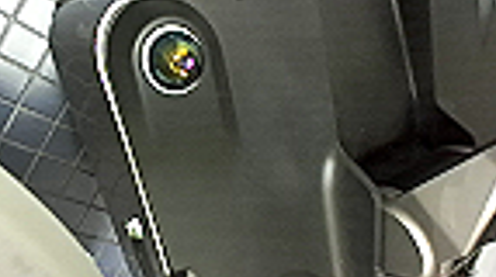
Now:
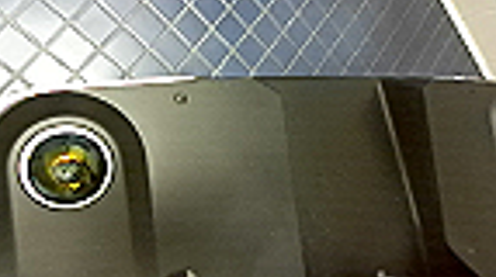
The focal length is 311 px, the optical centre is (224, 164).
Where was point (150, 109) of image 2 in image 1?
[218, 6]
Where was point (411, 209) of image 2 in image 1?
[408, 78]
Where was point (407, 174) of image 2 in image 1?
[407, 49]
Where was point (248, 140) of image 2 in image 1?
[291, 27]
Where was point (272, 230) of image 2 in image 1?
[314, 100]
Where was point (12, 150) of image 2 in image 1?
[133, 50]
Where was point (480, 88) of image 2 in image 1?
out of view
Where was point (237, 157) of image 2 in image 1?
[285, 43]
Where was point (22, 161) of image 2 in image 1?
[143, 58]
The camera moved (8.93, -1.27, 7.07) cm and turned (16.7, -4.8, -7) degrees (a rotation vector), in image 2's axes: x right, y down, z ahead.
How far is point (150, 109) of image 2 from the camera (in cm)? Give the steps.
Same point in image 1: (218, 6)
Lens distortion: small
With the camera's turn undone = (218, 6) rotated by (-16.7, 4.8, 7) degrees = (256, 109)
Parallax in x = 256 − 150 = 106 px
Pixels from centre = 256 − 224 = 32 px
Depth = (focal length × move right − pixels from centre × move ahead) / parallax = (311 × 8.93 − 32 × 7.07) / 106 = (2777.23 − 226.24) / 106 = 2550.99 / 106 = 24.1 cm
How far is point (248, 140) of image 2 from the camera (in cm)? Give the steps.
Same point in image 1: (291, 27)
Lens distortion: small
With the camera's turn undone = (291, 27) rotated by (-16.7, 4.8, 7) degrees = (323, 133)
Parallax in x = 323 − 248 = 75 px
Pixels from centre = 323 − 224 = 99 px
Depth = (focal length × move right − pixels from centre × move ahead) / parallax = (311 × 8.93 − 99 × 7.07) / 75 = (2777.23 − 699.93) / 75 = 2077.3 / 75 = 27.7 cm
